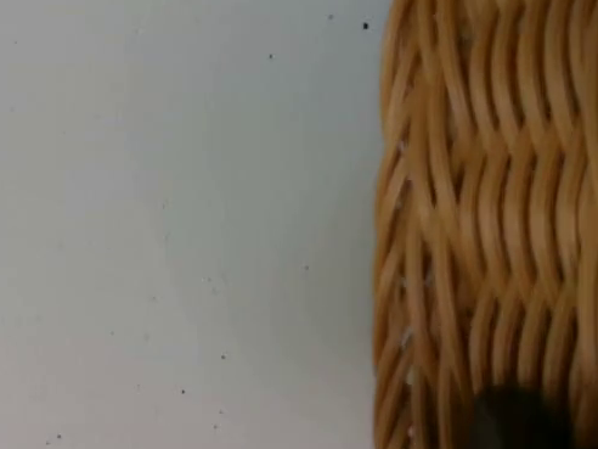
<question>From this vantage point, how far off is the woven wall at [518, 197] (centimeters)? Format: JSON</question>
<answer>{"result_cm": 12.9}</answer>
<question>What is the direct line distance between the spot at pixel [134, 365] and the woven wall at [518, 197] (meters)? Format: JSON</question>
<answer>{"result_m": 0.113}</answer>
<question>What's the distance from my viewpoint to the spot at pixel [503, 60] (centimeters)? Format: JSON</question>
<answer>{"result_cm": 13.2}</answer>
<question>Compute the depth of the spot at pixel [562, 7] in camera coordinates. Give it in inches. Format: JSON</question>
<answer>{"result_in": 4.9}</answer>
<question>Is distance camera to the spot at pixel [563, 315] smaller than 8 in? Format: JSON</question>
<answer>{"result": true}</answer>
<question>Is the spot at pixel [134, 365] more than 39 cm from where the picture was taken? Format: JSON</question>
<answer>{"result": false}</answer>
